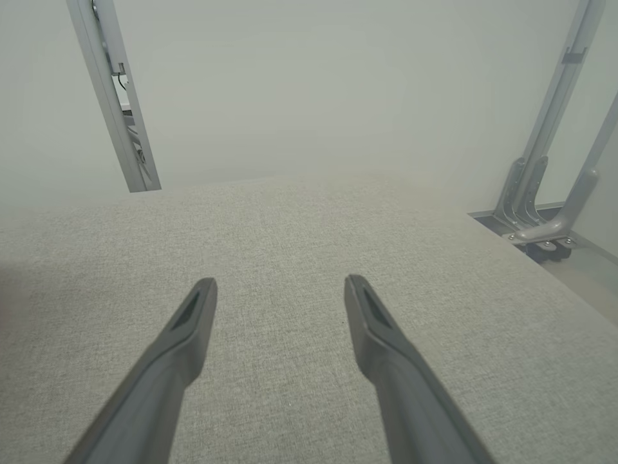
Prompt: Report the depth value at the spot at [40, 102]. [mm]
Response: roughly 562 mm

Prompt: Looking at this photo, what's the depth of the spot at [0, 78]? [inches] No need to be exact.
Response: roughly 21 in

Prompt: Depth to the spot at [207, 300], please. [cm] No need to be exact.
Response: roughly 9 cm

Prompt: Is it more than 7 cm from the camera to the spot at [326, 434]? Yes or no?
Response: yes

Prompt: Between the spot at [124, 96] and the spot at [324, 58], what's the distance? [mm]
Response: roughly 408 mm

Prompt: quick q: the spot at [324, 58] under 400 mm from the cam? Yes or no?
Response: no

